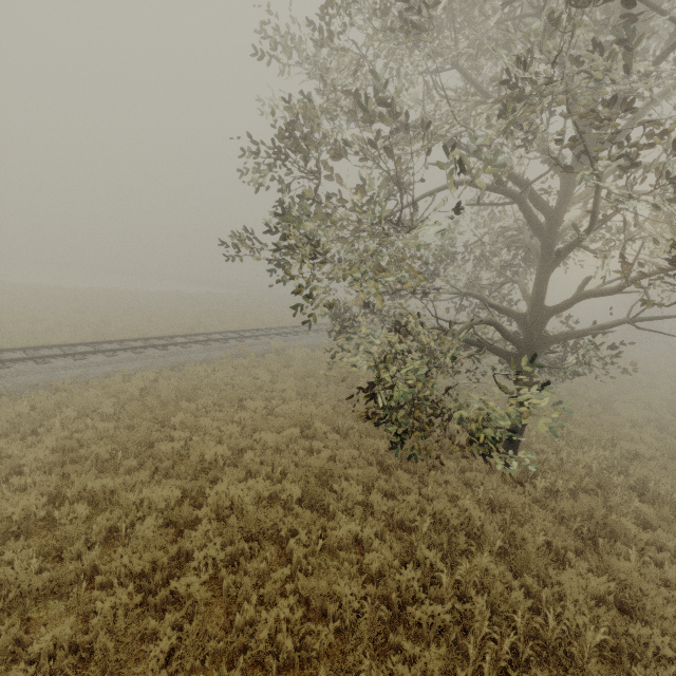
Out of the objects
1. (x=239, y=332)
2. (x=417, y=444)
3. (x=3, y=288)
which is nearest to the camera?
(x=417, y=444)

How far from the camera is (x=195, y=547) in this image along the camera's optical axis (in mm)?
5656

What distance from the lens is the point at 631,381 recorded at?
20.5m

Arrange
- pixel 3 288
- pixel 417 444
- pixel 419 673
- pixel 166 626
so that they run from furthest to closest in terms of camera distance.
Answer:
pixel 3 288, pixel 417 444, pixel 166 626, pixel 419 673

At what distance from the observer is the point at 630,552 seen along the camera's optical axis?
6.36 m

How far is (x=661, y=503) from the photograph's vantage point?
27.7ft

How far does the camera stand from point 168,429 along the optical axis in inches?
368

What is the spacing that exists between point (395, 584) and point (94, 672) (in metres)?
3.85

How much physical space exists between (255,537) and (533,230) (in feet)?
31.6

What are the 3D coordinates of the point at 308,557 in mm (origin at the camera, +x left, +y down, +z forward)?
(503, 3797, 5855)

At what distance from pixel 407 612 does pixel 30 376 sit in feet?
44.0

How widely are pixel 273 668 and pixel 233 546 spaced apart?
82.7 inches

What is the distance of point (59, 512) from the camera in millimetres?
6121

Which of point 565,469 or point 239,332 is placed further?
point 239,332

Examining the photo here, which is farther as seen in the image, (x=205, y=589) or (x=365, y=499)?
(x=365, y=499)

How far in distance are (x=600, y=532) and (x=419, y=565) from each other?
425 centimetres

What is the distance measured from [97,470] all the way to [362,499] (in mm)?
6100

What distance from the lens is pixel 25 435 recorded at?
8.76 m

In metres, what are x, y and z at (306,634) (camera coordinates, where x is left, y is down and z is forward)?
(0.45, 4.24, 4.83)

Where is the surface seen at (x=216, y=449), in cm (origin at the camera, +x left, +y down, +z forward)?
(293, 268, 812)

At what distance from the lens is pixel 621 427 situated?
13.5m

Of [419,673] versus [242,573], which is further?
[242,573]
